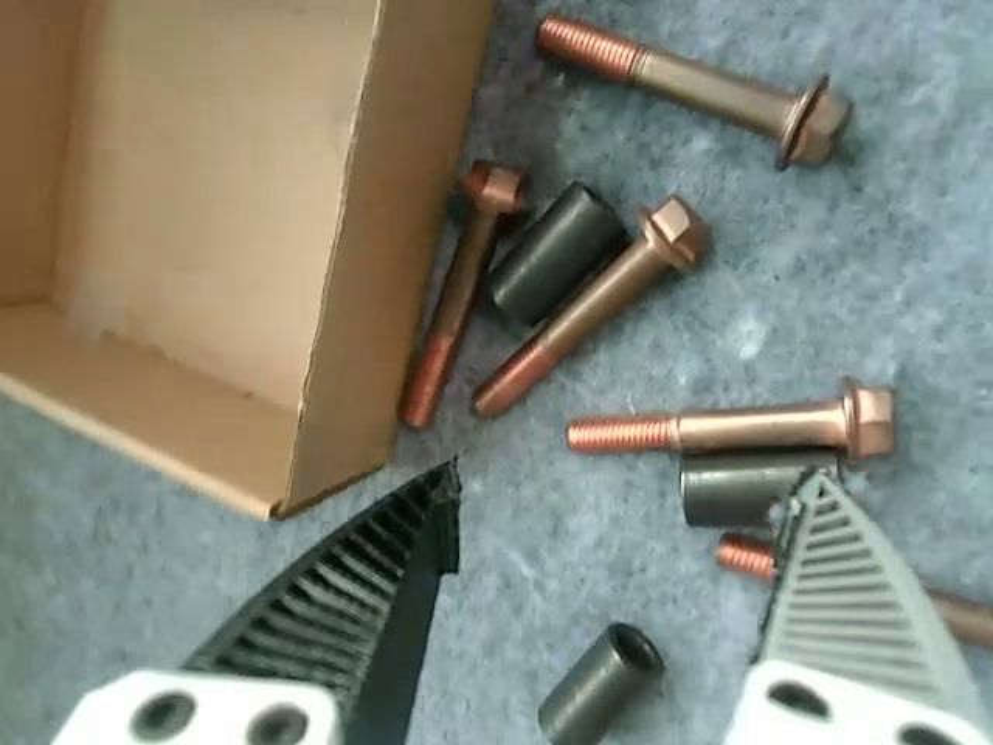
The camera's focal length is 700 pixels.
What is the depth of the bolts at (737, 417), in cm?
15.6
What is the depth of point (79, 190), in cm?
24.3
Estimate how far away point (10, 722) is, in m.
0.310
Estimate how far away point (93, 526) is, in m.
0.268
